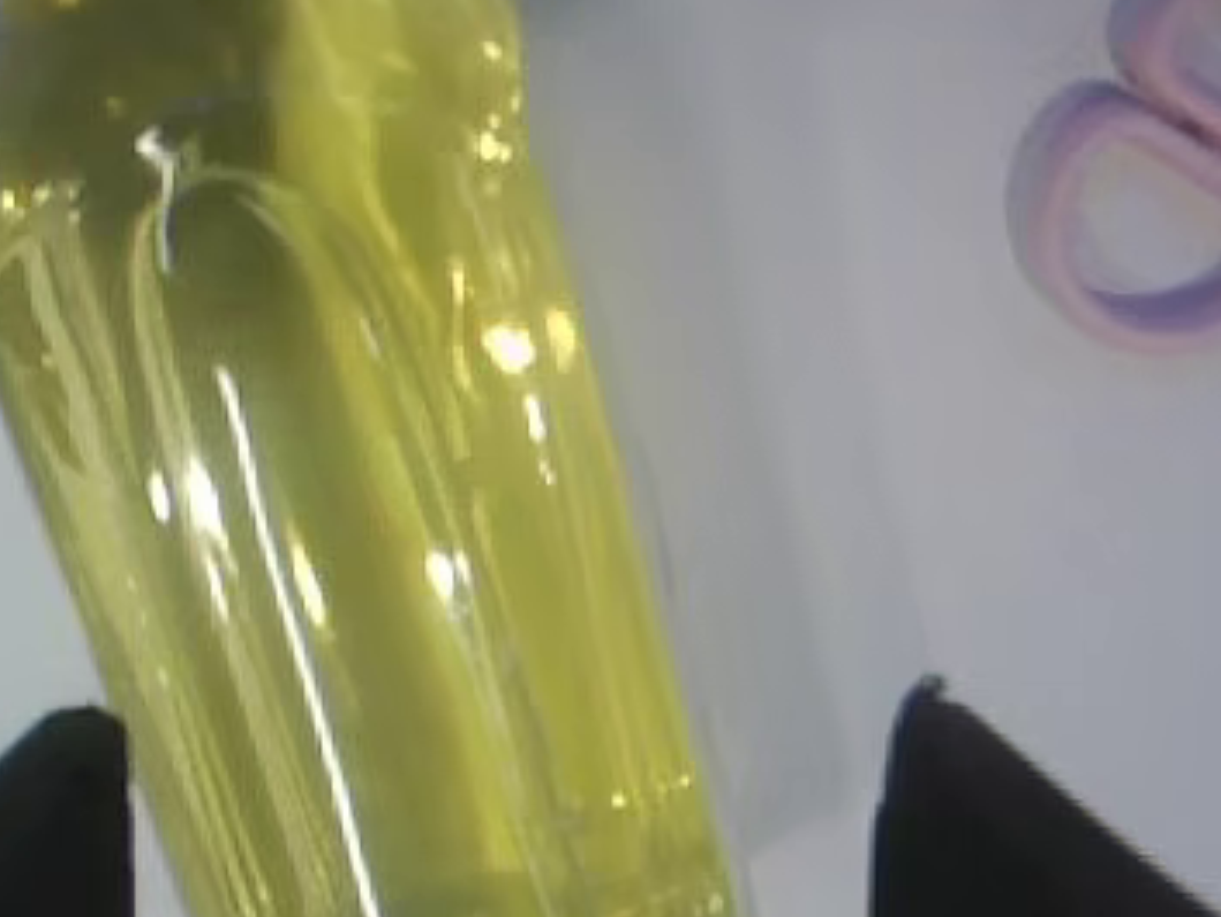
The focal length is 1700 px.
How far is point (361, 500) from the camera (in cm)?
16.8
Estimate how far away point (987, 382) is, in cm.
22.1
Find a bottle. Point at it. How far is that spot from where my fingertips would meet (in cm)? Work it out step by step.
Where the fingertips would meet: pixel (507, 820), depth ≈ 12.0 cm
Bottle: pixel (354, 641), depth ≈ 17.0 cm
Forward = object depth − fingertip depth = 17.0 − 12.0 = 5.0 cm
Right of the fingertips ≈ -1.4 cm
Down from the fingertips ≈ -0.5 cm
Distance = √(forward² + right² + down²) = √(5.0² + (-1.4)² + (-0.5)²) = 5.2 cm
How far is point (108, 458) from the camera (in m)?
0.164
